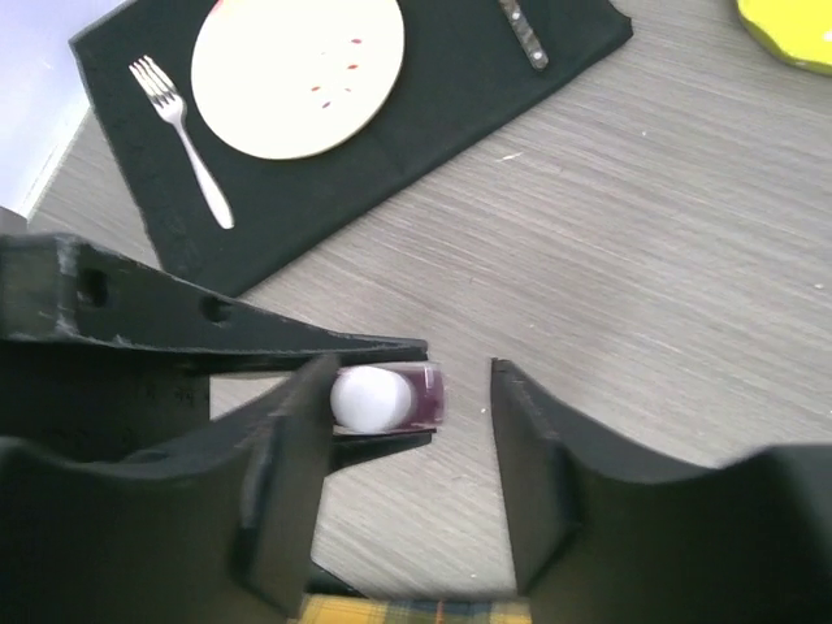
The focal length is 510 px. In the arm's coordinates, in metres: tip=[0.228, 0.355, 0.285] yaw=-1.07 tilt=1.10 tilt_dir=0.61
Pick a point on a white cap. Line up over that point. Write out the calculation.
White cap: pixel (371, 397)
Spot straight below the gripper: (408, 372)
Error right in the image ≈ -0.001 m
Error up in the image ≈ -0.008 m
Image right, in the arm's axes = (cos(yaw), sin(yaw)) = (cos(-1.07), sin(-1.07)) = (0.480, -0.877)
Image up, in the arm's axes = (-sin(yaw), cos(yaw)) = (0.877, 0.480)
Move = error right × image right + error up × image up = -0.001 × (0.480, -0.877) + (-0.008) × (0.877, 0.480) = (-0.007, -0.003) m
New position = tip + move = (0.228, 0.355) + (-0.007, -0.003) = (0.221, 0.352) m
Length of the move = √((-0.007)² + (-0.003)²) = 0.008 m
Lined up before the move (within 0.02 m)? 0.008 < 0.02, so yes
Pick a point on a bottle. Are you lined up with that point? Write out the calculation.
Bottle: pixel (397, 397)
Spot straight below the gripper: (408, 372)
Error right in the image ≈ 0.005 m (measured parallel to the ground, though from here the point appears left of the landing spot)
Error up in the image ≈ -0.008 m
Image right, in the arm's axes = (cos(yaw), sin(yaw)) = (cos(-1.07), sin(-1.07)) = (0.480, -0.877)
Image up, in the arm's axes = (-sin(yaw), cos(yaw)) = (0.877, 0.480)
Move = error right × image right + error up × image up = 0.005 × (0.480, -0.877) + (-0.008) × (0.877, 0.480) = (-0.005, -0.008) m
New position = tip + move = (0.228, 0.355) + (-0.005, -0.008) = (0.223, 0.347) m
Length of the move = √((-0.005)² + (-0.008)²) = 0.009 m
Lined up (within 0.02 m)? 0.009 < 0.02, so yes
